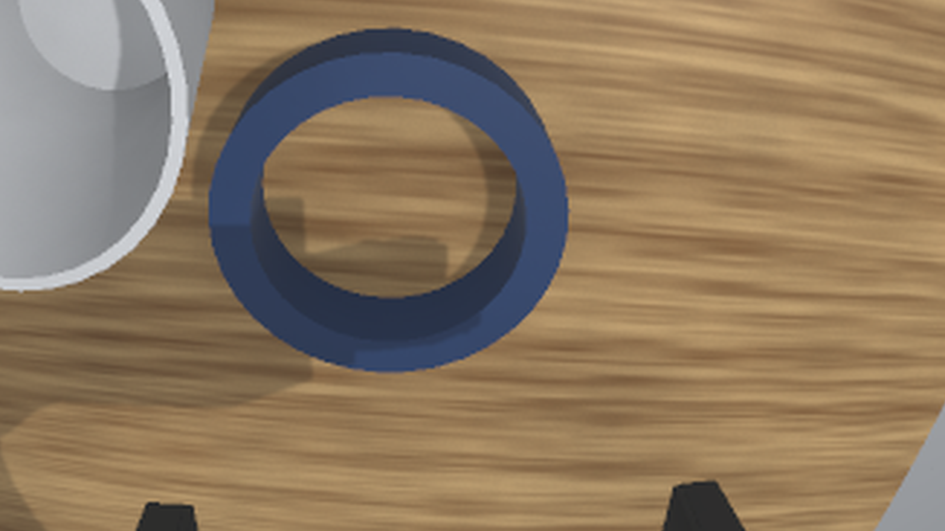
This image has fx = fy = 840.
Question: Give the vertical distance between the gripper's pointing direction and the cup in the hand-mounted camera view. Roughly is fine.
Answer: Up by 5 cm

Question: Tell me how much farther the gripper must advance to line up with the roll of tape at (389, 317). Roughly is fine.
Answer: 12 cm

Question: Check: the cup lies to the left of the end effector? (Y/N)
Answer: Y

